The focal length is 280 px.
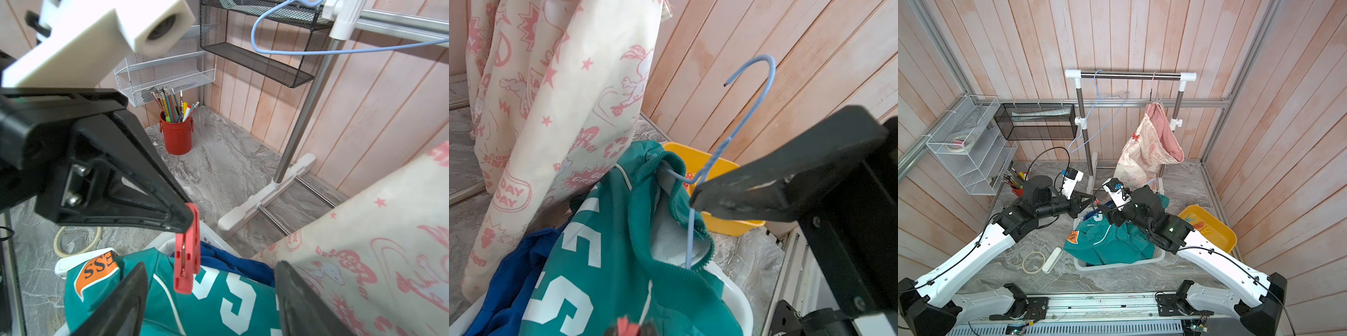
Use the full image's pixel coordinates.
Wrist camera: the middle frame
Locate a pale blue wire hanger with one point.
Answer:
(725, 143)

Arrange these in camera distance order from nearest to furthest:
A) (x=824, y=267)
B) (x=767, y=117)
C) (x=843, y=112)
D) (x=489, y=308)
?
1. (x=843, y=112)
2. (x=824, y=267)
3. (x=489, y=308)
4. (x=767, y=117)

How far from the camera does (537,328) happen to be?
0.639 feet

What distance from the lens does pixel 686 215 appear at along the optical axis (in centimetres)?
29.3

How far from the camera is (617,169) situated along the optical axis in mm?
316

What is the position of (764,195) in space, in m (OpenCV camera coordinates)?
(0.040, 0.012, 0.137)

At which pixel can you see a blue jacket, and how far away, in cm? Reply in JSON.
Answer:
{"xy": [491, 325], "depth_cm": 21.5}

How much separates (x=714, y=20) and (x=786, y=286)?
550 millimetres

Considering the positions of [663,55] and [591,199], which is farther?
[663,55]

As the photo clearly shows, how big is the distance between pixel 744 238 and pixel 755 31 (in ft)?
1.344

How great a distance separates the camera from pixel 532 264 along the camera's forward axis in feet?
0.823

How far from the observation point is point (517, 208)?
21.0 centimetres

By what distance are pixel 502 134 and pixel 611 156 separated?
13.6cm

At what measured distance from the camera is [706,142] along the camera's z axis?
2.528 ft

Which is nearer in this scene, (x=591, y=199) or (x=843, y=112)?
(x=843, y=112)

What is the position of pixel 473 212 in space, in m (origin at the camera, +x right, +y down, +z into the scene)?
(-0.286, 0.060, 0.362)

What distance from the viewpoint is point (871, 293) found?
138 millimetres

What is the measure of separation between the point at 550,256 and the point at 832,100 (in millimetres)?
605

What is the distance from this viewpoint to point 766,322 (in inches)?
20.79
